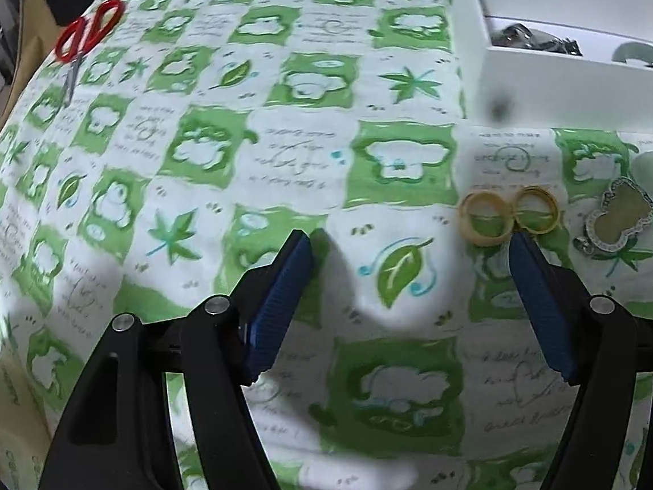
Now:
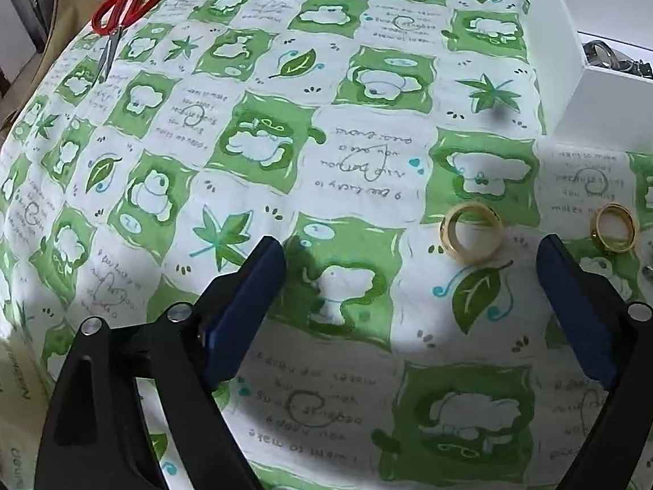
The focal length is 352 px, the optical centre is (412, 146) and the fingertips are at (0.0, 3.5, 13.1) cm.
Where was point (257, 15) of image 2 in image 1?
[201, 32]
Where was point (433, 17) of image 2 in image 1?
[361, 19]
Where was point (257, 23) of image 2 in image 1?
[201, 40]
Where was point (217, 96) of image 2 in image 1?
[166, 110]
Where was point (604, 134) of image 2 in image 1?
[526, 113]
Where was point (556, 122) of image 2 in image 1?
[474, 105]
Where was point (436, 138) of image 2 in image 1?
[357, 130]
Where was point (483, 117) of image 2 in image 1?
[403, 107]
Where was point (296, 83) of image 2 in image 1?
[233, 92]
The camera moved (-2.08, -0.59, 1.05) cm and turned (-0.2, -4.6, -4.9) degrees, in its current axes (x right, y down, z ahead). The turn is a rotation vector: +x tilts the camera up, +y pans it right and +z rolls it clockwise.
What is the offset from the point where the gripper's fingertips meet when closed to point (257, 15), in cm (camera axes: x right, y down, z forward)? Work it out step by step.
Same point in image 1: (201, 32)
Lens distortion: too large to triangulate
Estimated depth: about 19.9 cm
Right of the camera: about -9.9 cm
Down from the camera: about -8.4 cm
From the fingertips = (right, down, depth) - fingertips = (-9.9, -8.4, 19.9) - (0.0, 3.5, 13.1) = (-9.9, -11.9, 6.8) cm
If I closed now, would that point be between the fingertips? no
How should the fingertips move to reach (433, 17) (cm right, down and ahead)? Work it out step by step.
Same point in image 1: (361, 19)
Lens distortion: too large to triangulate
Estimated depth: about 19.9 cm
Right of the camera: about 1.3 cm
Down from the camera: about -7.6 cm
From the fingertips = (right, down, depth) - fingertips = (1.3, -7.6, 19.9) - (0.0, 3.5, 13.1) = (1.3, -11.1, 6.8) cm
If I closed now, would that point be between the fingertips? no
